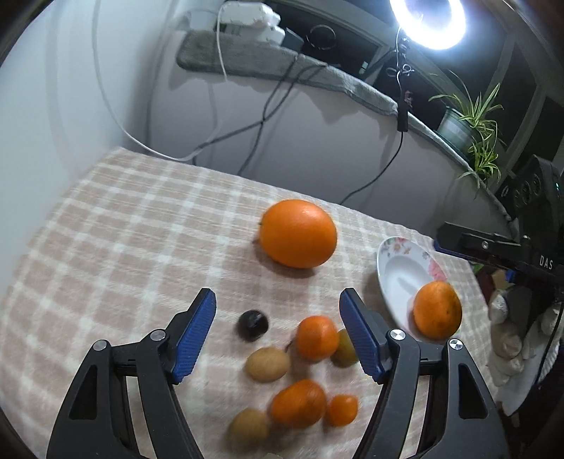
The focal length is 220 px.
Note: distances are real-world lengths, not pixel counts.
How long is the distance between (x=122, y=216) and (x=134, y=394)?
0.546ft

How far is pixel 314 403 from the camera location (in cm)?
10.2

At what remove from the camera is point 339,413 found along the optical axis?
0.114m

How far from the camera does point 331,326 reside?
0.153 m

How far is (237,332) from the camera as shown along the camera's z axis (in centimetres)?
15.6

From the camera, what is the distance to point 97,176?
197 mm

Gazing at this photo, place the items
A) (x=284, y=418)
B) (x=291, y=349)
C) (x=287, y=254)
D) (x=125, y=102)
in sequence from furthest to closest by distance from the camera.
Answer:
1. (x=125, y=102)
2. (x=287, y=254)
3. (x=291, y=349)
4. (x=284, y=418)

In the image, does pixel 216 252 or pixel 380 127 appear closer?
pixel 216 252

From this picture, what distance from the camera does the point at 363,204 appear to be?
530 millimetres

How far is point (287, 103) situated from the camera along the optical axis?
1.155ft

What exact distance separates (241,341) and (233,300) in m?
0.036

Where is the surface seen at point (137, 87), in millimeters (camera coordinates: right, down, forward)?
(-242, -253, 250)

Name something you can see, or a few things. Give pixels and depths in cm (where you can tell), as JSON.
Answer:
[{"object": "potted plant", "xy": [469, 123]}, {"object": "checked tablecloth", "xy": [140, 230], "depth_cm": 18.0}, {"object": "grey ledge", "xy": [282, 67], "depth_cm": 29.2}, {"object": "white wall", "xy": [53, 105]}, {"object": "dark fruit", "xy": [253, 324], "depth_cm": 14.7}, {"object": "large orange", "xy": [298, 232], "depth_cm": 18.2}]

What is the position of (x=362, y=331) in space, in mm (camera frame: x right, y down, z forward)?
(35, 40, 78)

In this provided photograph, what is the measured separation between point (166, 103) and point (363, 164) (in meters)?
0.439

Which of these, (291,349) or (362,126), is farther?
(362,126)

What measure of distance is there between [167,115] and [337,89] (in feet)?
1.080

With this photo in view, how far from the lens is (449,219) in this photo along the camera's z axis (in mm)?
567
